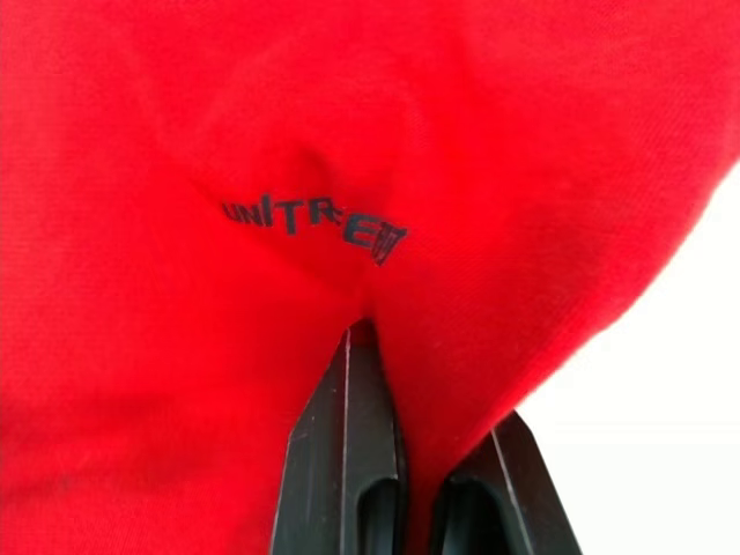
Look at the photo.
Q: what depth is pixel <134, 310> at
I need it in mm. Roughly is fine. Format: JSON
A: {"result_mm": 97}
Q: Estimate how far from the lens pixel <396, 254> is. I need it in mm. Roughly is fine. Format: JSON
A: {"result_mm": 73}
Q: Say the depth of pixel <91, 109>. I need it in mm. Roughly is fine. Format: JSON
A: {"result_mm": 94}
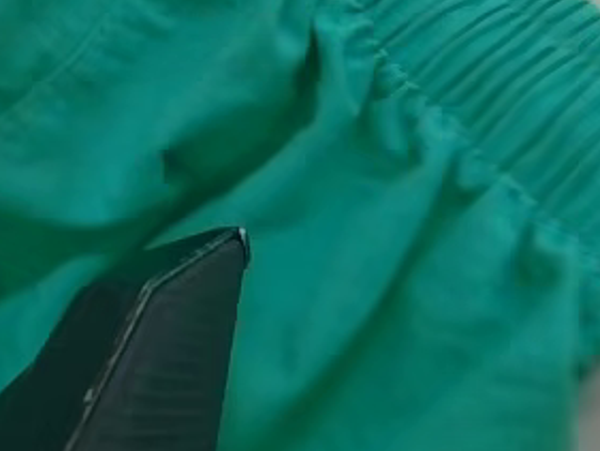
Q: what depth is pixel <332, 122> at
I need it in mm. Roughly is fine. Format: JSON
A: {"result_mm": 108}
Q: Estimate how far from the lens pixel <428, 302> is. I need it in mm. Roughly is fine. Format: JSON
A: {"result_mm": 102}
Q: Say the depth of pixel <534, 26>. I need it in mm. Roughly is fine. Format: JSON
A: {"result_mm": 105}
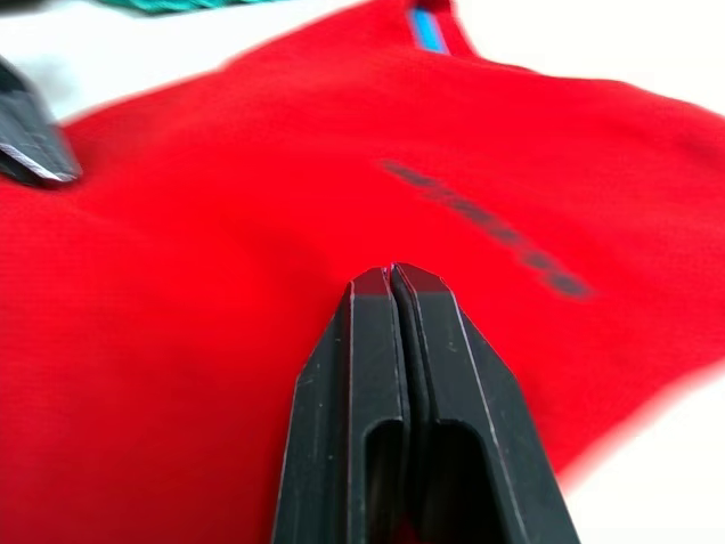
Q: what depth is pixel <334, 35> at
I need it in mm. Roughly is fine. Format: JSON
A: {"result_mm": 192}
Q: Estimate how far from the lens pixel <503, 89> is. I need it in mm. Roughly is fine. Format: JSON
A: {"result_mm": 163}
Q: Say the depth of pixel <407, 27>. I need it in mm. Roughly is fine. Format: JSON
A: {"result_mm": 194}
